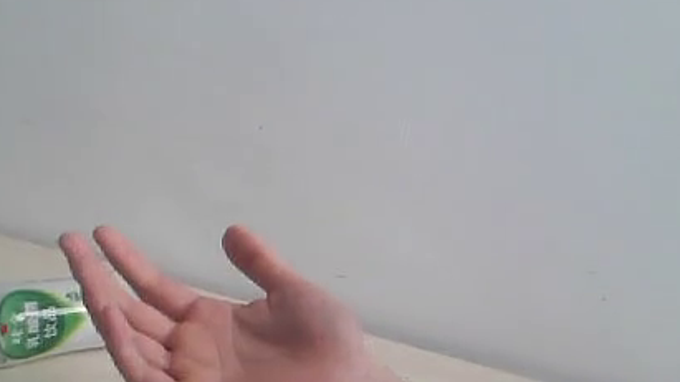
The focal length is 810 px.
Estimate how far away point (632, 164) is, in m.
0.62
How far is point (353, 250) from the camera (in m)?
0.72
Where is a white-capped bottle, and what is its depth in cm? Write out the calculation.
Pixel: (7, 324)
Opposite edges: (2, 282), (19, 362)
Size in pixels = sqrt((19 - 2)^2 + (362 - 282)^2) = 82 px
Real size ≈ 6.1 cm
Distance from the camera = focal length * real size / size in pixels = 810 * 6.1 / 82 = 60.3 cm
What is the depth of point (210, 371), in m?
0.35
